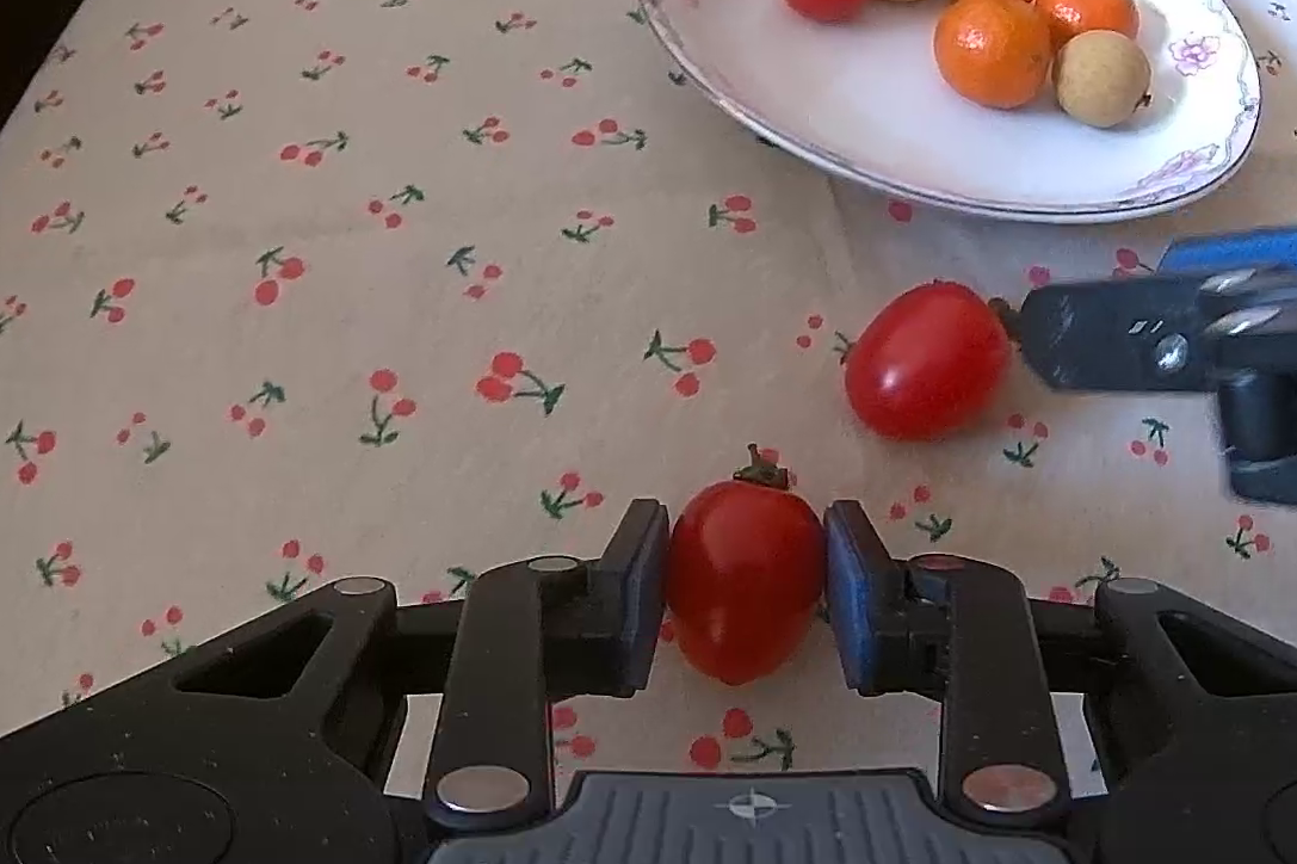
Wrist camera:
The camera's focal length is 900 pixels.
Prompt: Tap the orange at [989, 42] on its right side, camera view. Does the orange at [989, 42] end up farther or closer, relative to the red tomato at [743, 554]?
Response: closer

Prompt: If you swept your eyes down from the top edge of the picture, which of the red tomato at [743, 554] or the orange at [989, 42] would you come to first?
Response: the orange

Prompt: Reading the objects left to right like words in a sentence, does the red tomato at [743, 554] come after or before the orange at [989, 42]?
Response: before

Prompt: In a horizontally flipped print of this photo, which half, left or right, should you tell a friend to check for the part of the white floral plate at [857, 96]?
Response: left

